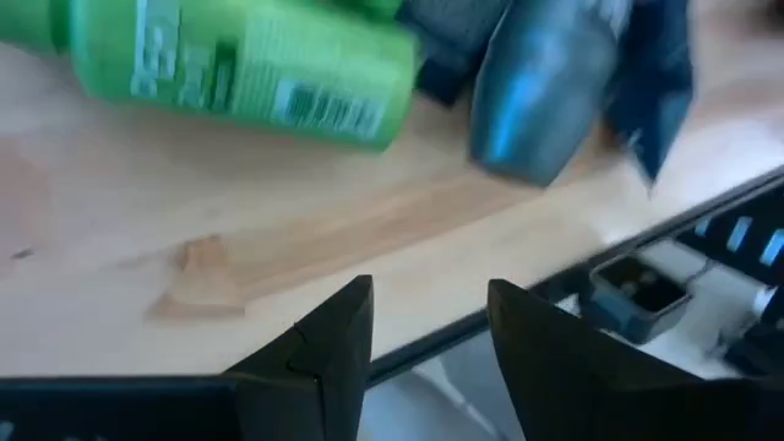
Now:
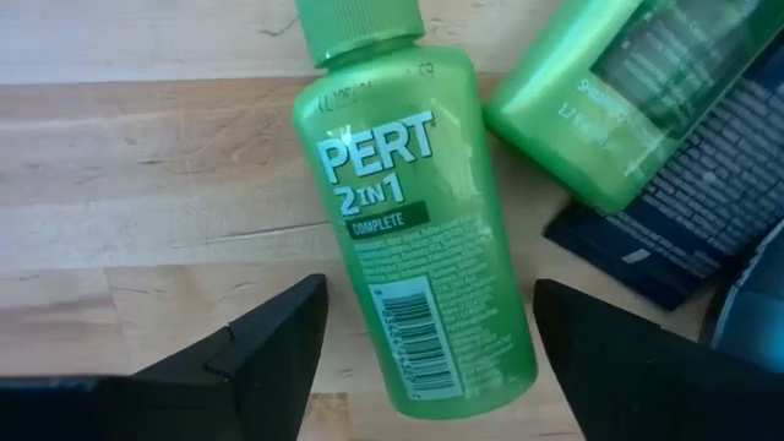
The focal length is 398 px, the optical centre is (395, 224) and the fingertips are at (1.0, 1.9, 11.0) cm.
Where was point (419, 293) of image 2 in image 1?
[291, 89]
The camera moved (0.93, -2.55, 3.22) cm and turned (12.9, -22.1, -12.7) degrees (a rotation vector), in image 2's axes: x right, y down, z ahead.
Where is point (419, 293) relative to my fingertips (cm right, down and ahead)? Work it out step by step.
Match in image 1: (291, 89)
Lens distortion: small
With the camera's turn undone = (291, 89) rotated by (-12.9, 22.1, 12.7) degrees = (468, 183)
Parallax in y = 183 - 293 = -110 px
Pixels from centre = 183 - 224 = -41 px
Depth = (focal length × move down - pixels from centre × move ahead) / parallax = (398 × (-2.55) - (-41) × 3.22) / (-110) = (-1014.9 - (-132.02)) / (-110) = -882.88 / (-110) = 8.0 cm
Right of the camera = (x - centre x) × depth / focal length = (419 - 395) × 8.0 / 398 = 0.5 cm
Down from the camera = (y - centre y) × depth / focal length = (293 - 224) × 8.0 / 398 = 1.4 cm
Offset = (right, down, depth) - fingertips = (0.5, 1.4, 8.0) - (1.0, 1.9, 11.0) = (-0.5, -0.5, -3.0) cm
Between the fingers? maybe
